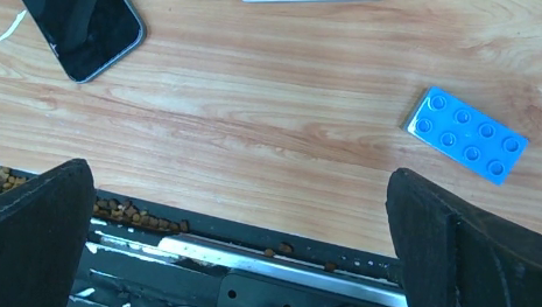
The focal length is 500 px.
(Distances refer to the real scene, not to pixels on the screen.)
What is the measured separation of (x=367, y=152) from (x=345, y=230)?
57 mm

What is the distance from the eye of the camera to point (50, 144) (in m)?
0.384

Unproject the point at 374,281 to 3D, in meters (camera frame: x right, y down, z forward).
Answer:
(0.072, 0.089, 0.360)

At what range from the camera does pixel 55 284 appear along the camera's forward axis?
0.124 m

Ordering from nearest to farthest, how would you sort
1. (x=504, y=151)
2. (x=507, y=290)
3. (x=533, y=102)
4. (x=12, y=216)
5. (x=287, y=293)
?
1. (x=507, y=290)
2. (x=12, y=216)
3. (x=504, y=151)
4. (x=533, y=102)
5. (x=287, y=293)

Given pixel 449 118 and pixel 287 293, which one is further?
pixel 287 293

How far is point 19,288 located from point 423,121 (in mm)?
252

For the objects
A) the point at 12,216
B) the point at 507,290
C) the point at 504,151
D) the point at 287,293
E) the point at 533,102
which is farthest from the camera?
the point at 287,293

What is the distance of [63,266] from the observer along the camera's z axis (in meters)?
0.128

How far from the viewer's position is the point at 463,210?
105 millimetres

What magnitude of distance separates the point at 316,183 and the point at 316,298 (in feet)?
0.259

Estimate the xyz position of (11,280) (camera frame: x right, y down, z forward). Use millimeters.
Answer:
(-53, 26, 102)

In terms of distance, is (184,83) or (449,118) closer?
(449,118)

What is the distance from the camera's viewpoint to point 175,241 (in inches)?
14.80

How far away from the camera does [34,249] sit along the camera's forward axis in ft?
0.365

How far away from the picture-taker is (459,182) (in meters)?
0.341

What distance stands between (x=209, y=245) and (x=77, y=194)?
24.5 centimetres

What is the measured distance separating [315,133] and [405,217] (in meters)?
0.224

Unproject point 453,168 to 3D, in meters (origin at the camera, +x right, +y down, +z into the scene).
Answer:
(0.123, 0.010, 0.340)

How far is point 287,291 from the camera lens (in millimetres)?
361

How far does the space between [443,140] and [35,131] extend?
299mm

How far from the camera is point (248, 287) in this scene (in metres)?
0.365
